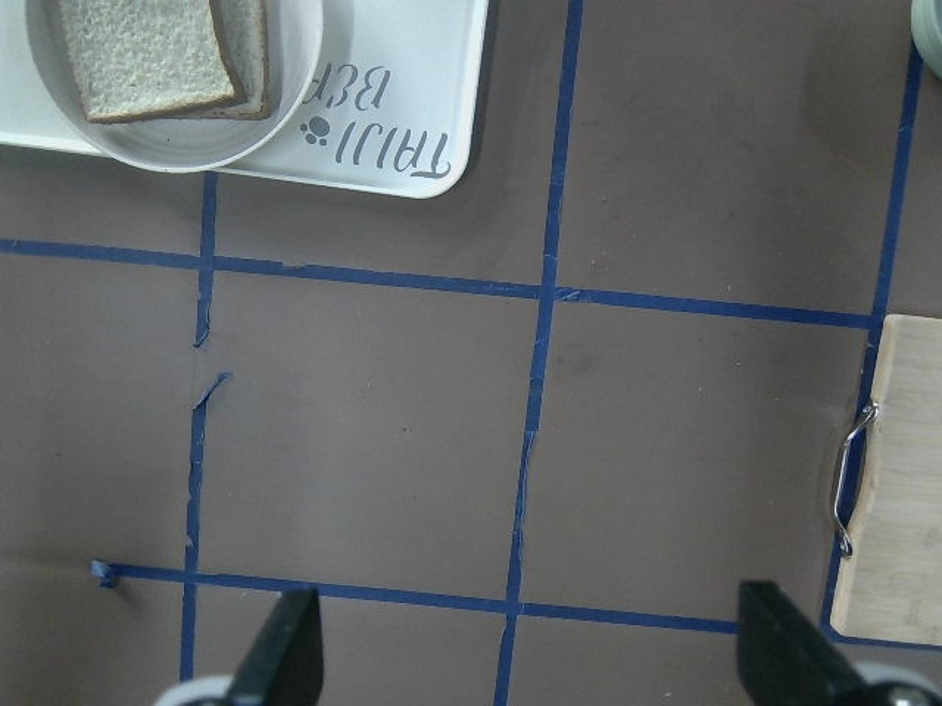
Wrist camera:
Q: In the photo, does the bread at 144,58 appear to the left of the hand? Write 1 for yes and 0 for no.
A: 1
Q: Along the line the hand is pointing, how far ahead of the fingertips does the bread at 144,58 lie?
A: 0.304m
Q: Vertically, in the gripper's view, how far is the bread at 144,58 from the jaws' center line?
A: up 0.216m
